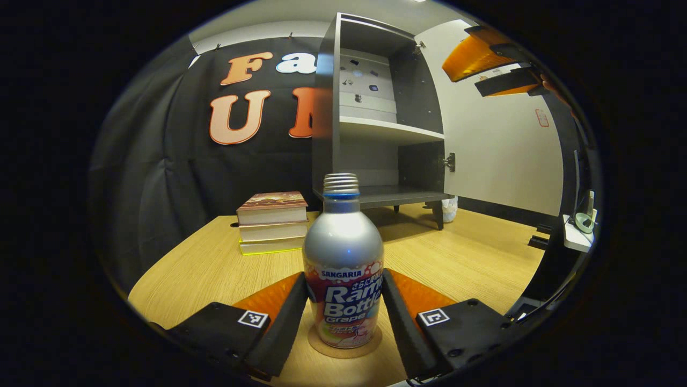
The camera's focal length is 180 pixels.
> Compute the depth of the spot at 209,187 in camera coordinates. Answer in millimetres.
325 mm.
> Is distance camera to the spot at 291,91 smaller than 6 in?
No.
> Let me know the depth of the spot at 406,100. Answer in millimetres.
277 mm.
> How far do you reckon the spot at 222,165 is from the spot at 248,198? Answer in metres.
0.109 m.
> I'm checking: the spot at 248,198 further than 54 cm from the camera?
No.
